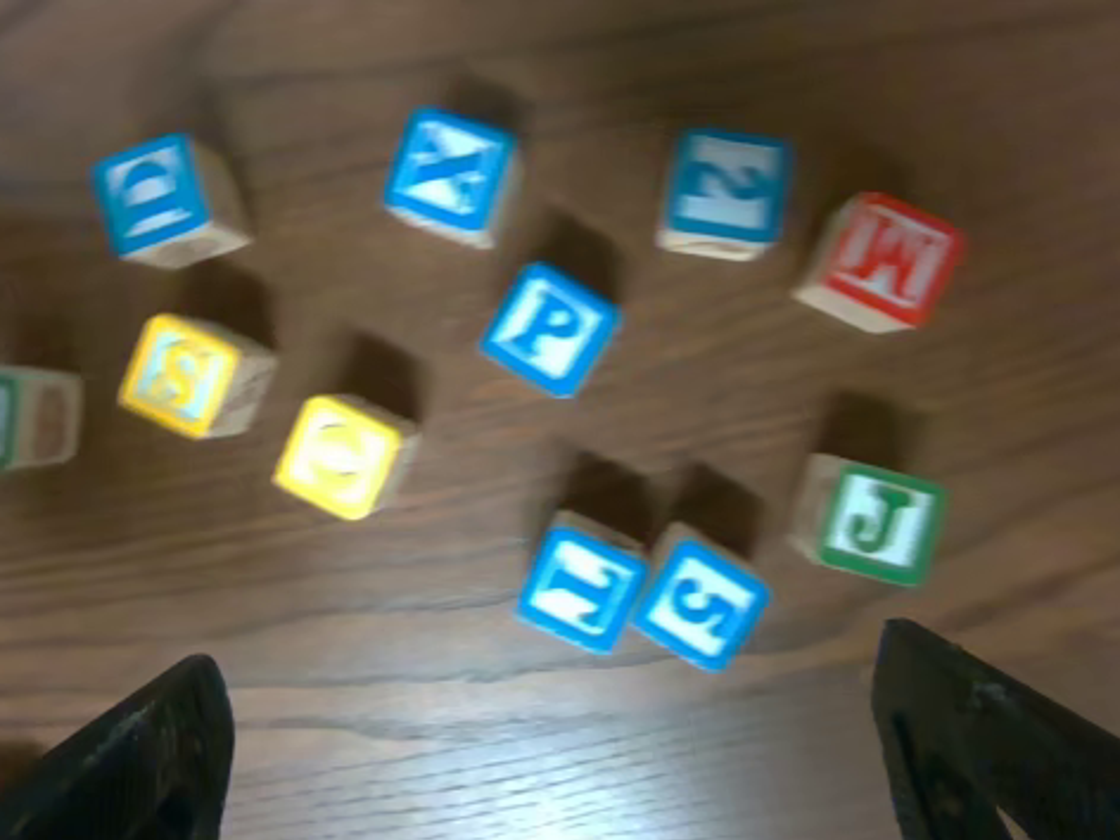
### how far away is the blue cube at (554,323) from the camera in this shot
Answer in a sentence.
The blue cube at (554,323) appears at a camera distance of 8.8 inches.

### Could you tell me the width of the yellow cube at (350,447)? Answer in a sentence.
To grasp the yellow cube at (350,447), the gripper must open about 1.3 inches.

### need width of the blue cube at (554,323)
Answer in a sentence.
Measured across, the blue cube at (554,323) comes to 1.2 inches.

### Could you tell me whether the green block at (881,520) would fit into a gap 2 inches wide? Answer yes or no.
yes

